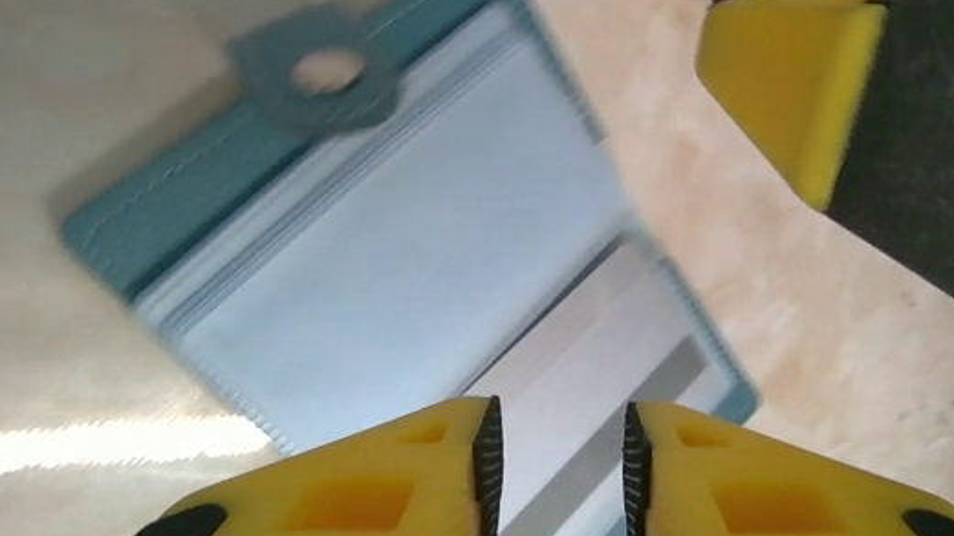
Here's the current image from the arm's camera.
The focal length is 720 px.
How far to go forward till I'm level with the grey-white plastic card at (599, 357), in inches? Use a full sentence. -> In the gripper's forward direction, the gap from the tips to the grey-white plastic card at (599, 357) measures 3.4 in.
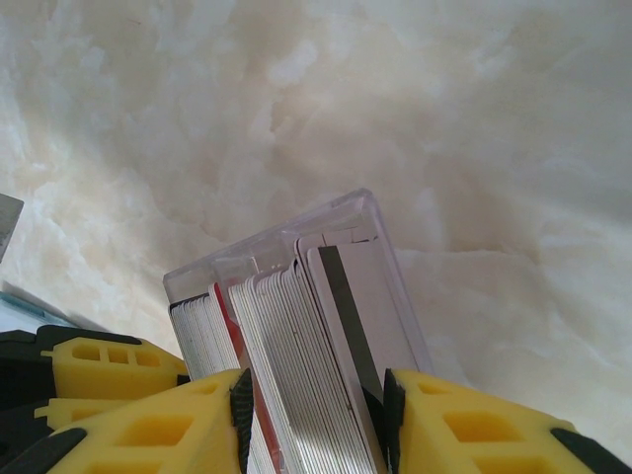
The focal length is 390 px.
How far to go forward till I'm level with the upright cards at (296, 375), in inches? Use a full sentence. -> In the gripper's forward direction, the gap from the tips to the upright cards at (296, 375) measures 0.4 in.
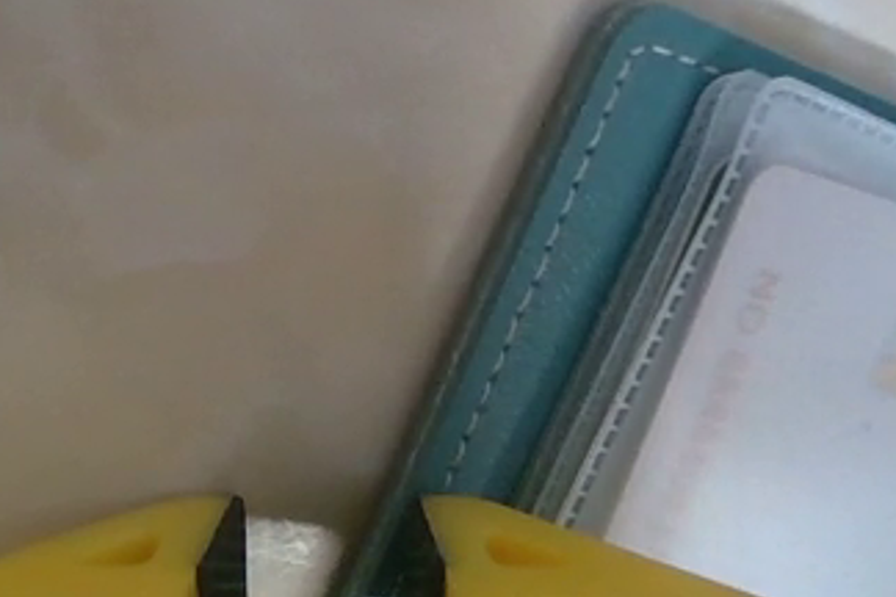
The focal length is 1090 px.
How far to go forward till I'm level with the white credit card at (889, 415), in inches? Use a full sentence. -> In the gripper's forward direction, the gap from the tips to the white credit card at (889, 415) measures 0.4 in.
